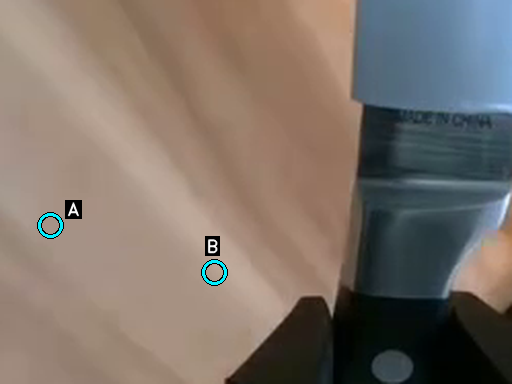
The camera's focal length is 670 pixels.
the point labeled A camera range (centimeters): 22.0
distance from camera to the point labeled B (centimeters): 25.1
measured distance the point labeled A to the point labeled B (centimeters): 6.2
